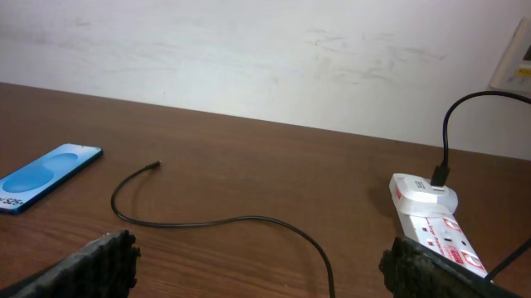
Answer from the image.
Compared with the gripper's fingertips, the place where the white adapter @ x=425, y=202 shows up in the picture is higher.
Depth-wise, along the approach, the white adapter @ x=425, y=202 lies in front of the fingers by 202 mm.
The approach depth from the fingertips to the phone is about 246 mm.
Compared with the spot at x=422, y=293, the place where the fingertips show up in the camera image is higher.
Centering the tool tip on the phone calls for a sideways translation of 318 mm left.
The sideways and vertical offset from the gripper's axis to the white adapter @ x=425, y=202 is 198 mm right and 127 mm down.
